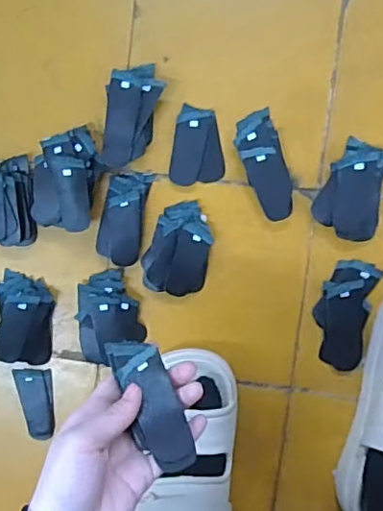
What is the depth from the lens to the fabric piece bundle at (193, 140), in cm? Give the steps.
Edge pixels: (186, 103), (186, 186)
True span across the line of sight ≈ 8.3 cm
Span in pixels = 186 - 103 = 83 px
Focal length ≈ 550 px
Distance from the camera = focal length * true span / span in pixels = 550 * 8.3 / 83 = 55.0 cm
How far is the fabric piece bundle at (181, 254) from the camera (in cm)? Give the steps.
Edge pixels: (179, 202), (179, 296)
True span across the line of sight ≈ 9.6 cm
Span in pixels = 296 - 202 = 94 px
Distance from the camera = focal length * true span / span in pixels = 550 * 9.6 / 94 = 56.2 cm
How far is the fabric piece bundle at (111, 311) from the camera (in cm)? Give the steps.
Edge pixels: (105, 269), (105, 365)
True span across the line of sight ≈ 9.9 cm
Span in pixels = 365 - 269 = 96 px
Distance from the camera = focal length * true span / span in pixels = 550 * 9.9 / 96 = 56.7 cm
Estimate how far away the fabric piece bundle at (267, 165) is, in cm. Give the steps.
Edge pixels: (247, 115), (286, 218)
True span across the line of sight ≈ 10.9 cm
Span in pixels = sqrt((286 - 247)^2 + (218 - 115)^2) = 110 px
Distance from the camera = focal length * true span / span in pixels = 550 * 10.9 / 110 = 54.5 cm
